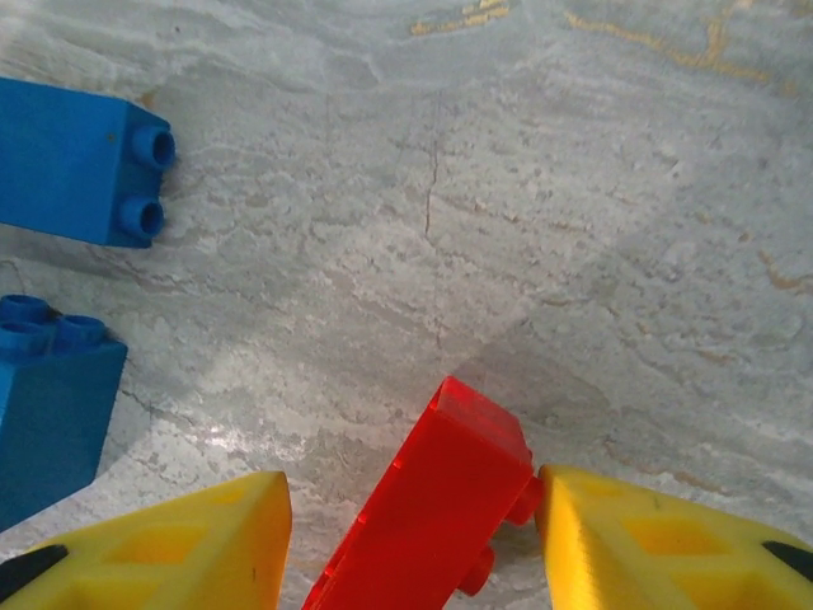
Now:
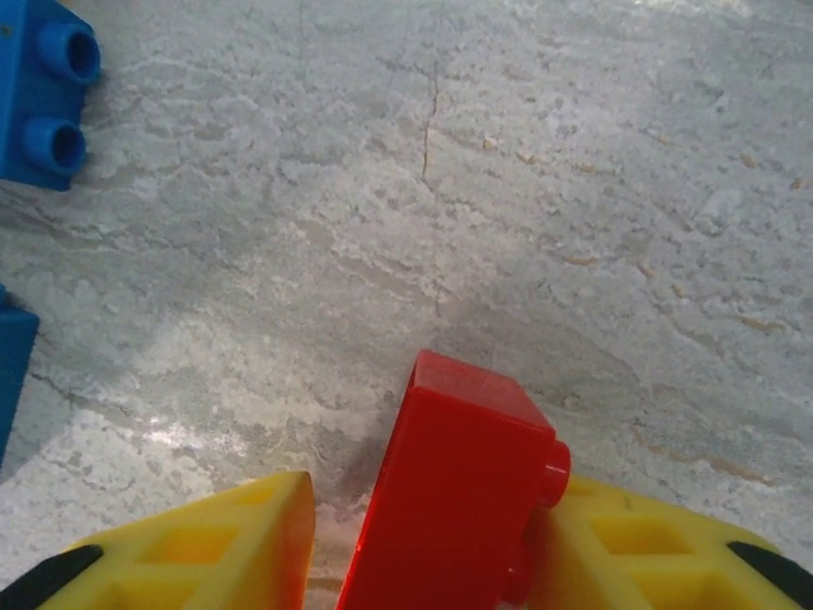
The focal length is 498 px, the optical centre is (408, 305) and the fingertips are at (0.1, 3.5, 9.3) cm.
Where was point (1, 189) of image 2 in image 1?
[102, 248]
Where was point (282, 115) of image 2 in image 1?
[313, 186]
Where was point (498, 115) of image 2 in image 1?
[487, 183]
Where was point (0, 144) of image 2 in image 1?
[106, 219]
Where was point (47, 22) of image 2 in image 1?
[138, 126]
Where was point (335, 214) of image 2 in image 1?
[355, 265]
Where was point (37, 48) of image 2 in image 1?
[132, 147]
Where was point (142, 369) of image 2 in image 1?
[205, 388]
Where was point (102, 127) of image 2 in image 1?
[175, 198]
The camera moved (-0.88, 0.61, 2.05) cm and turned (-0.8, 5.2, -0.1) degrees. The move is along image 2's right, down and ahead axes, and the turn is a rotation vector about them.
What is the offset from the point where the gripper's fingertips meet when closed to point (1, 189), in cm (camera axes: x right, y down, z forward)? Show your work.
Same point in image 1: (102, 248)
Lens distortion: small
With the camera's turn undone = (102, 248) rotated by (0.8, -5.2, 0.1) degrees = (35, 236)
Disparity in y = 236 - 189 = 47 px
Pixels from centre = 236 - 305 = -69 px
Depth = (focal length * move down - pixels from centre * move ahead) / disparity = (498 * 0.61 - (-69) * 2.05) / 47 = (303.78 - (-141.45)) / 47 = 445.23 / 47 = 9.5 cm
Right of the camera = (x - centre x) * depth / focal length = (1 - 408) * 9.5 / 498 = -7.8 cm
Down from the camera = (y - centre y) * depth / focal length = (189 - 305) * 9.5 / 498 = -2.2 cm
From the fingertips = (right, down, depth) - fingertips = (-7.8, -2.2, 9.5) - (0.1, 3.5, 9.3) = (-7.9, -5.7, 0.2) cm
Between the fingers? no
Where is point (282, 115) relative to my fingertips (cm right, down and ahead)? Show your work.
Same point in image 1: (313, 186)
Lens distortion: small
With the camera's turn undone = (313, 186) rotated by (0.8, -5.2, 0.1) degrees = (265, 176)
Disparity in y = 176 - 115 = 61 px
Pixels from centre = 176 - 305 = -129 px
Depth = (focal length * move down - pixels from centre * move ahead) / disparity = (498 * 0.61 - (-129) * 2.05) / 61 = (303.78 - (-264.45)) / 61 = 568.23 / 61 = 9.3 cm
Right of the camera = (x - centre x) * depth / focal length = (282 - 408) * 9.3 / 498 = -2.4 cm
Down from the camera = (y - centre y) * depth / focal length = (115 - 305) * 9.3 / 498 = -3.5 cm
From the fingertips = (right, down, depth) - fingertips = (-2.4, -3.5, 9.3) - (0.1, 3.5, 9.3) = (-2.5, -7.0, 0.0) cm
Between the fingers? no
